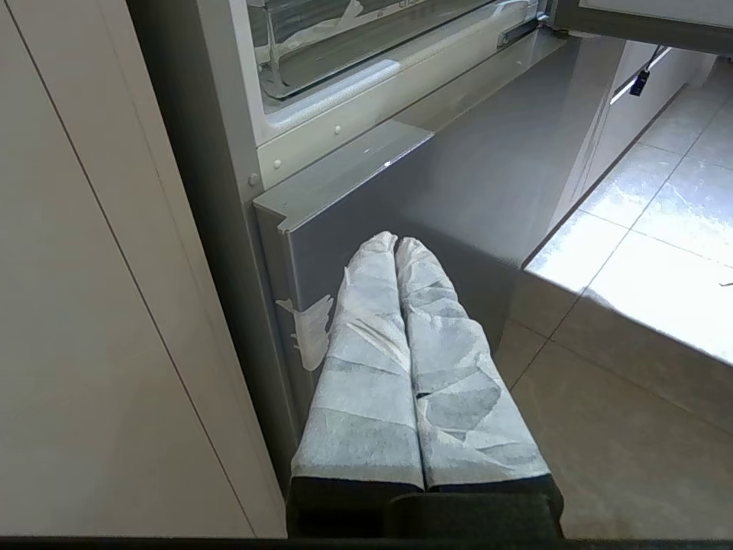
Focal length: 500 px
1. Depth to the surface at (88,198), please. (in centimetres) Leave out the unit.
34.8
2. Tell me how far into the scene the surface at (261,166) sits, measured from the camera. (in centimetres) Leave out the unit.
44.0
3. Find the distance between the surface at (62,283) and the camera. (in centimetres) Leave out the unit.
36.1
